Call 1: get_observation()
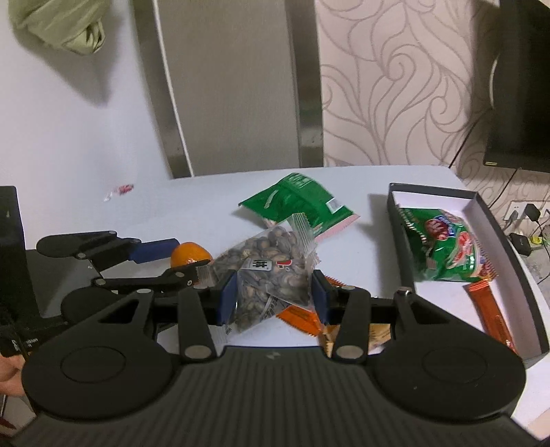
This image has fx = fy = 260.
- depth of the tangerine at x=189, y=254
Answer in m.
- 0.222m
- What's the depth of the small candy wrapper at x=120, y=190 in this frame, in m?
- 0.533m
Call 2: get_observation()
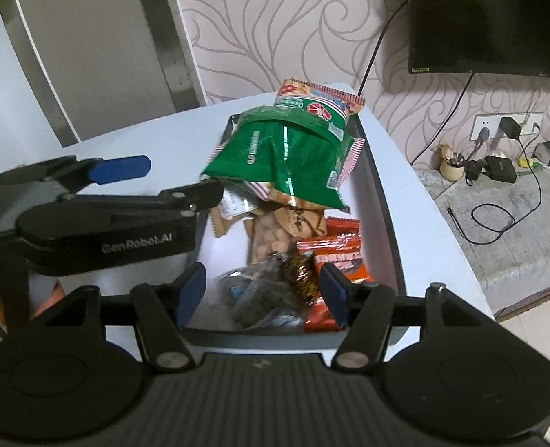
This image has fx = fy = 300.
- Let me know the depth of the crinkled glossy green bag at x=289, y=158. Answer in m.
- 0.249m
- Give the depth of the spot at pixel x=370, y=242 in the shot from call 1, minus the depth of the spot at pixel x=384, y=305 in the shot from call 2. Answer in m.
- 0.252m
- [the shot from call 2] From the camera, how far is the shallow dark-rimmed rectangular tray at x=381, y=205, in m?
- 0.270m
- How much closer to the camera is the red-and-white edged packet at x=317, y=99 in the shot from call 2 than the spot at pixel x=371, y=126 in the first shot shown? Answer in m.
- 0.244m
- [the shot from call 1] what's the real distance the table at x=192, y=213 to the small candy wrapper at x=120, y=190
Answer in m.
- 0.255m
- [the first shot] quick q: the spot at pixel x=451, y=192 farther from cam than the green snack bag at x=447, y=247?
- Yes
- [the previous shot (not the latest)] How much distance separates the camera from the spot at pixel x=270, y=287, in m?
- 0.138m
